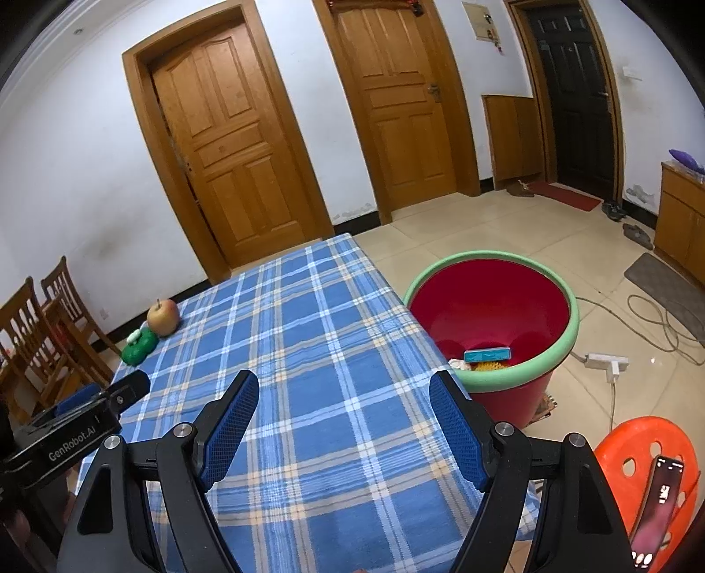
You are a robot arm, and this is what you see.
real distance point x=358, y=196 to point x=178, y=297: 5.1 ft
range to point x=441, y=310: 1.4 ft
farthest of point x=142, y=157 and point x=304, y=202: Point x=304, y=202
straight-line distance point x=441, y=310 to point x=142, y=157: 6.4 ft
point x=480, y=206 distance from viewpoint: 6.1 ft
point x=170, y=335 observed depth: 1.4 ft
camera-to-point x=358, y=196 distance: 6.0 ft
